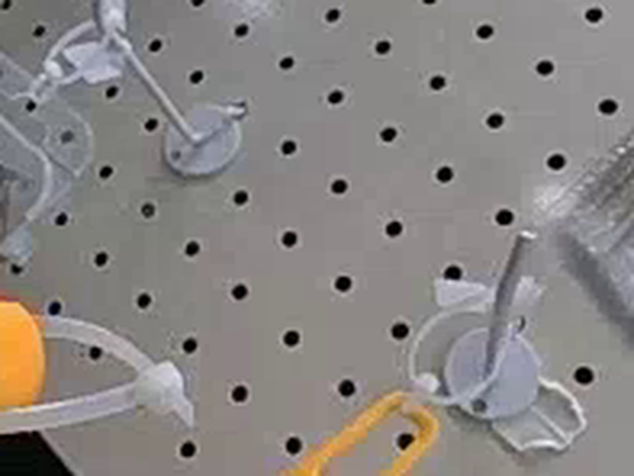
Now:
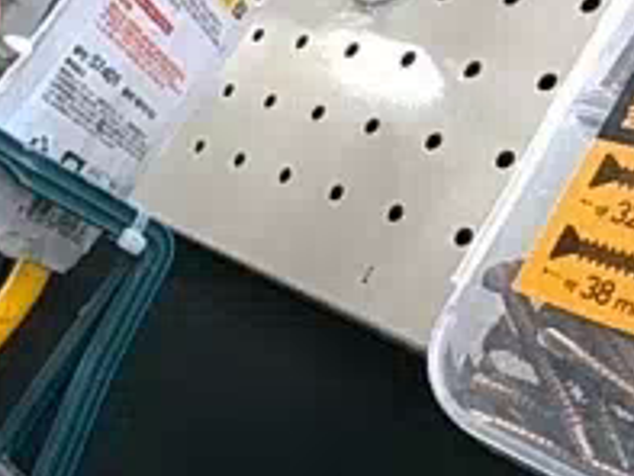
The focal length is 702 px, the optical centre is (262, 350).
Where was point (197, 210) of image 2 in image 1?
out of view
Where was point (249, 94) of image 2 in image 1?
out of view
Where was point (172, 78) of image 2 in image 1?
out of view
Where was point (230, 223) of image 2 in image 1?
out of view
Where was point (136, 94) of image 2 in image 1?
out of view
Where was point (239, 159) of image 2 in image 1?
out of view
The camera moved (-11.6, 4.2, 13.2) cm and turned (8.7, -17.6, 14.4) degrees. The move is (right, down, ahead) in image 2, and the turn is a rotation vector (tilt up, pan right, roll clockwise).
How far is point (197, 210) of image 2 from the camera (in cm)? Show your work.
Same point in image 1: out of view, so can't triangulate
Depth ≈ 31.1 cm
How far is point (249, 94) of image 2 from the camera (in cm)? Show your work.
Same point in image 1: out of view, so can't triangulate
Depth ≈ 31.3 cm
